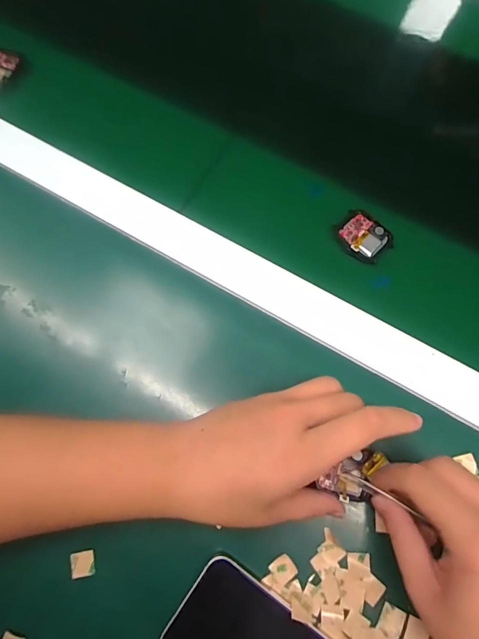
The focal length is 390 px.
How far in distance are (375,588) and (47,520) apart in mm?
220

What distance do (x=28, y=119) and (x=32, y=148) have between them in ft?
1.09

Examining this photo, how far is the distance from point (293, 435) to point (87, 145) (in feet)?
1.43

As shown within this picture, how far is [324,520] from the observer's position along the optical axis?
0.28 m

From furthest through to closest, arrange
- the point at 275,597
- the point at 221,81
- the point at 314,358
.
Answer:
the point at 314,358 → the point at 221,81 → the point at 275,597

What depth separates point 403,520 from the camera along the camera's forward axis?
253mm

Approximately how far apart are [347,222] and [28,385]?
1.02 metres

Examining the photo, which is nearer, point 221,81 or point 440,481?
point 440,481

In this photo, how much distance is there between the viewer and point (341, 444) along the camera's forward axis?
0.22 meters

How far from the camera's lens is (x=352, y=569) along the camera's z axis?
0.27 metres

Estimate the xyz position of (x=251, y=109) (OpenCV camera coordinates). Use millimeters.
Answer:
(19, -327, 613)

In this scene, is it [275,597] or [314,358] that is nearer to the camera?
[275,597]

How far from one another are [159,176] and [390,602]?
54.6 centimetres

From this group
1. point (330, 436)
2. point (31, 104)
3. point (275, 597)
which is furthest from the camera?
point (31, 104)

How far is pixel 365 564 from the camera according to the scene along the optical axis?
272 mm

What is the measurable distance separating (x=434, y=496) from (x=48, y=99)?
1.617 ft

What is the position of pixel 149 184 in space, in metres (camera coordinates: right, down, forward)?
(-0.129, -0.194, 0.563)

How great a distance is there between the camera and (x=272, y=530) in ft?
0.92

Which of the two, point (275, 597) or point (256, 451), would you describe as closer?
point (256, 451)

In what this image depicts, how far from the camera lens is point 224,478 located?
226mm

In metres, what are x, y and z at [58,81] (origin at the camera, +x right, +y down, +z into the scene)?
(-0.189, -0.248, 0.410)

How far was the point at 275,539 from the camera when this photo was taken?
10.97 inches

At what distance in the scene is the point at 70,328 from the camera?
1095mm
